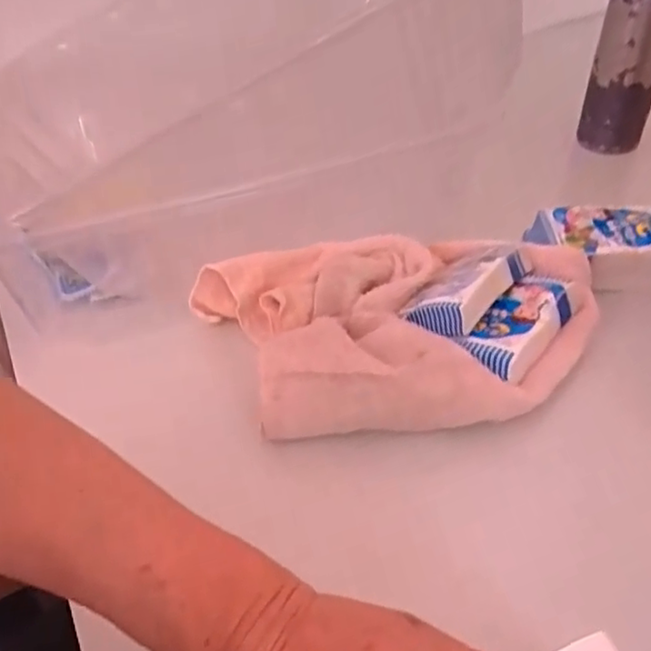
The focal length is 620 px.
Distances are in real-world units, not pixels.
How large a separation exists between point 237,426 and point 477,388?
205 millimetres

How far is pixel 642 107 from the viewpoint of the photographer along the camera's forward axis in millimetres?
656

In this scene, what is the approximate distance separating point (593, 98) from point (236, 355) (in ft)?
1.557

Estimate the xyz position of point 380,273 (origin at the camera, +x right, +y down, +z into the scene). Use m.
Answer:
(0.044, -0.042, 0.494)

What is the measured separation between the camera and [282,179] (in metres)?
0.453

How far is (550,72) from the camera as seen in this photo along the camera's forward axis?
0.525m

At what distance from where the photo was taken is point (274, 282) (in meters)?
0.496

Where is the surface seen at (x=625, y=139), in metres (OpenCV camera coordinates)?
(0.327, -0.202, 0.678)

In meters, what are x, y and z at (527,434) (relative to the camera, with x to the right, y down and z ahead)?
(0.144, 0.077, 0.442)

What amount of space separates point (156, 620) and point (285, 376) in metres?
0.185

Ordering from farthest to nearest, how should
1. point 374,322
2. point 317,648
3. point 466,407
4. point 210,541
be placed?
point 374,322
point 466,407
point 210,541
point 317,648

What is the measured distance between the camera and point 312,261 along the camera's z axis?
0.511m

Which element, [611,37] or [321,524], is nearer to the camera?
[321,524]

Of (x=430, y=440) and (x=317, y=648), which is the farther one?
(x=430, y=440)

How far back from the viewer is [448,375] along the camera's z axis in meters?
0.404

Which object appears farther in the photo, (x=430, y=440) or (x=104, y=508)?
(x=430, y=440)

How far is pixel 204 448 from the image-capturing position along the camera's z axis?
1.674 ft

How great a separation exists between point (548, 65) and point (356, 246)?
22.1 cm

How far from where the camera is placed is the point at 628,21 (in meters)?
0.599

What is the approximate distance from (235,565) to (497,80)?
0.405 metres

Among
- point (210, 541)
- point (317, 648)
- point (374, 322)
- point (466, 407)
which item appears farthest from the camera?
point (374, 322)

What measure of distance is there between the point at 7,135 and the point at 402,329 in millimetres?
450

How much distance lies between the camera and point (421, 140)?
1.656 ft
